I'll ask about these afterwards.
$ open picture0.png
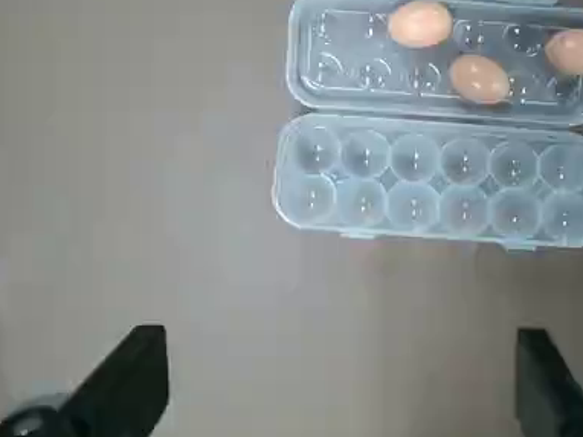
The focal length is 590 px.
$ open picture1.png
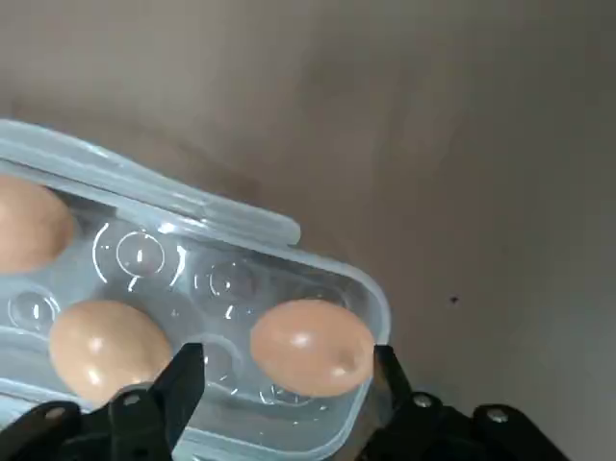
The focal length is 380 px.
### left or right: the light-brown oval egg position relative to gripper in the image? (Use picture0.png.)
Right

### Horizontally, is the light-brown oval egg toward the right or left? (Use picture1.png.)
Left

